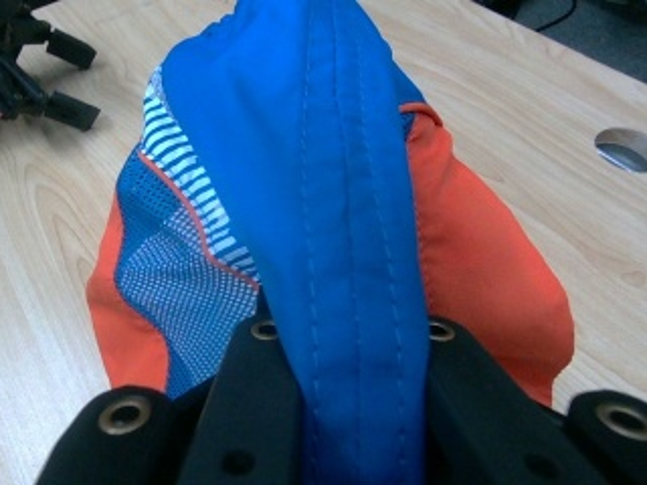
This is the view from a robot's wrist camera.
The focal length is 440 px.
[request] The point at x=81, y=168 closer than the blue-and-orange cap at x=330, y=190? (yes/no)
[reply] No.
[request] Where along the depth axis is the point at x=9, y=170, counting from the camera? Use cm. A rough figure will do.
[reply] 35 cm.
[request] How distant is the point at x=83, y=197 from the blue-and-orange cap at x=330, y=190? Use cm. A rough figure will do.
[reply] 32 cm.
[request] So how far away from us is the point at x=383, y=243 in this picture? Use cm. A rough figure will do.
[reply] 7 cm.
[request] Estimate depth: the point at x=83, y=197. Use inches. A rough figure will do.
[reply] 13 in.
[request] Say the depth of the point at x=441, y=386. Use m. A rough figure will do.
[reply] 0.07 m.
